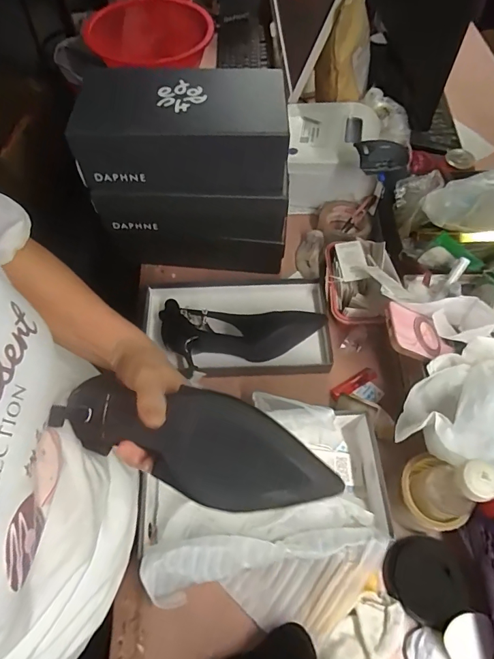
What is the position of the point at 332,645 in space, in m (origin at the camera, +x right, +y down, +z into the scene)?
(0.100, 0.369, 0.511)

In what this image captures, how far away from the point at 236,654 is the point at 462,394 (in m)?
0.409

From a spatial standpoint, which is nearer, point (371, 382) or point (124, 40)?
point (371, 382)

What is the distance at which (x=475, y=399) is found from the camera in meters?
0.501

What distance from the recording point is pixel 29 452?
0.931 ft

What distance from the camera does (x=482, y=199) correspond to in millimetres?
601

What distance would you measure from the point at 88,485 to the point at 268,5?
1.139m

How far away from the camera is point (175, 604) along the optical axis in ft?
1.702

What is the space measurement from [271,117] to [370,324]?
0.352 m

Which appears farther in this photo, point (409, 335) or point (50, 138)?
point (50, 138)

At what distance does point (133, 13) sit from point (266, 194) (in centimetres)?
79.0

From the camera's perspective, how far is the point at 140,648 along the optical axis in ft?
1.718

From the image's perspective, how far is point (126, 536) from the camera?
44.5 cm

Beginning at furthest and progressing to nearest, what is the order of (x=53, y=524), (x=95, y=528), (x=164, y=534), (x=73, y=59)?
(x=73, y=59), (x=164, y=534), (x=95, y=528), (x=53, y=524)

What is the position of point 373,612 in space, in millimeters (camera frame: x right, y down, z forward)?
(151, 336, 519)

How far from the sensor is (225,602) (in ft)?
1.766

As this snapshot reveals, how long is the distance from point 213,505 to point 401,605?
35.4cm

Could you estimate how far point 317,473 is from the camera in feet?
1.044

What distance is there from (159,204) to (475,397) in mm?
510

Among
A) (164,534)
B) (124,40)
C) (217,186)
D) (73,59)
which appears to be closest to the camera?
(164,534)

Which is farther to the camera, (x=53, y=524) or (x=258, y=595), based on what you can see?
(x=258, y=595)

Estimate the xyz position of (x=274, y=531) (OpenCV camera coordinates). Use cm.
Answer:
(3.4, 25.1, 54.1)

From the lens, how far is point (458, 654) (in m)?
0.483
